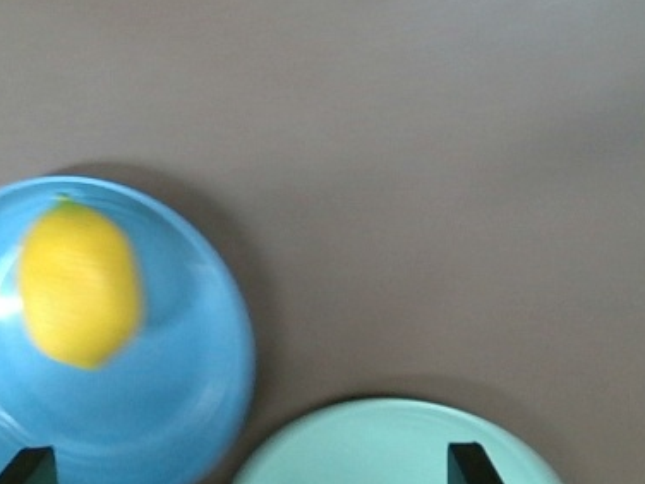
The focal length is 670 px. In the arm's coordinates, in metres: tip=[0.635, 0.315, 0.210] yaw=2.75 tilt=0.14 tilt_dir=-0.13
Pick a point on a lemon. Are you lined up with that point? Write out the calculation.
Lemon: pixel (79, 284)
Where the gripper would land: (324, 262)
Error right in the picture: about -0.112 m
Error up in the picture: about 0.002 m
Picture right, in the arm's axes = (cos(yaw), sin(yaw)) = (cos(2.75), sin(2.75)) = (-0.924, 0.382)
Picture up, in the arm's axes = (-sin(yaw), cos(yaw)) = (-0.382, -0.924)
Move = error right * picture right + error up * picture up = -0.112 * (-0.924, 0.382) + 0.002 * (-0.382, -0.924) = (0.103, -0.045) m
New position = tip + move = (0.635, 0.315) + (0.103, -0.045) = (0.738, 0.270) m
Length of the move = sqrt(0.103^2 + (-0.045)^2) = 0.112 m
Lined up (within 0.02 m)? 0.112 >= 0.02, so no
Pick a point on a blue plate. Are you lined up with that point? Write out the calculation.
Blue plate: pixel (175, 435)
Where the gripper would land: (324, 262)
Error right in the picture: about -0.085 m
Error up in the picture: about -0.101 m
Picture right, in the arm's axes = (cos(yaw), sin(yaw)) = (cos(2.75), sin(2.75)) = (-0.924, 0.382)
Picture up, in the arm's axes = (-sin(yaw), cos(yaw)) = (-0.382, -0.924)
Move = error right * picture right + error up * picture up = -0.085 * (-0.924, 0.382) + (-0.101) * (-0.382, -0.924) = (0.117, 0.061) m
New position = tip + move = (0.635, 0.315) + (0.117, 0.061) = (0.752, 0.376) m
Length of the move = sqrt(0.117^2 + 0.061^2) = 0.132 m
Lined up (within 0.02 m)? 0.132 >= 0.02, so no
